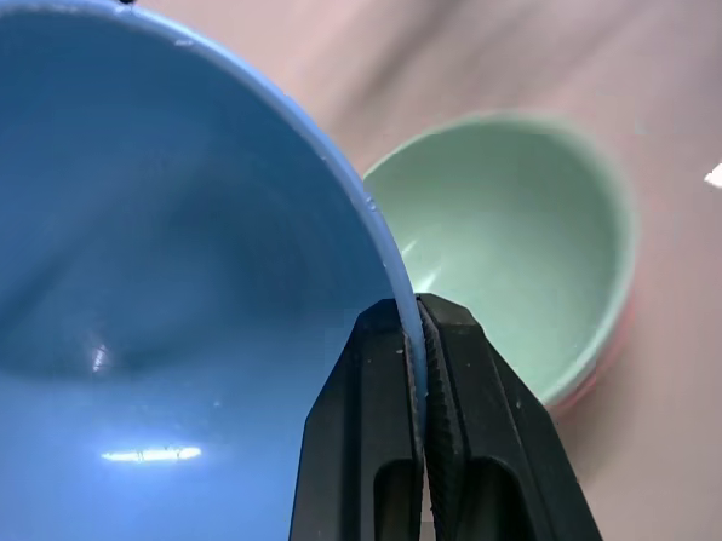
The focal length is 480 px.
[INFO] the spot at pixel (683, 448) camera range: 7.3 inches.
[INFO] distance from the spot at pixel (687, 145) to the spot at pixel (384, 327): 8.2 inches.
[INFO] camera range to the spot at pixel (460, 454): 2.4 inches.
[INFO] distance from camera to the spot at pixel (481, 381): 2.6 inches.
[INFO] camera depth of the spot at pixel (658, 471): 7.4 inches.
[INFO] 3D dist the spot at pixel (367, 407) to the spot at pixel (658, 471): 7.2 inches.
